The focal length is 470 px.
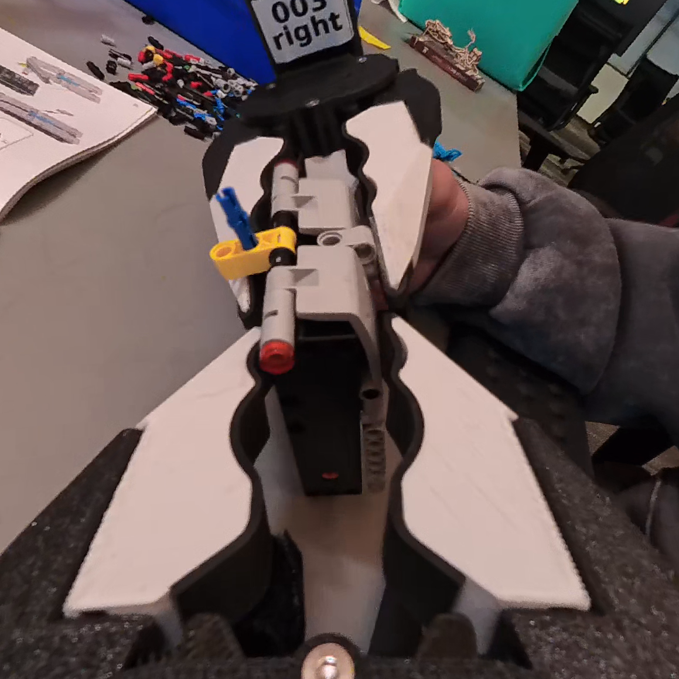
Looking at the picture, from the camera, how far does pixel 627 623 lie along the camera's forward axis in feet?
0.192

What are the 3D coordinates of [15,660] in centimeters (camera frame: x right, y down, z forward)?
(-3.9, 3.8, 5.3)

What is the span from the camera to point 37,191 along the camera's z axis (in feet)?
0.850

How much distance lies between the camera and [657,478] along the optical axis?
1.131 ft

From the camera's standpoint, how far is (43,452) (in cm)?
17.0

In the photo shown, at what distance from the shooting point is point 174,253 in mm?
276

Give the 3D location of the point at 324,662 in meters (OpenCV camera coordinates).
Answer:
(-0.002, 0.037, 0.051)

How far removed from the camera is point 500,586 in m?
0.062

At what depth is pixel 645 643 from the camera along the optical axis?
56mm

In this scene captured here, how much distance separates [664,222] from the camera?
116.6cm

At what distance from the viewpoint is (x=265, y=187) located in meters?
0.175
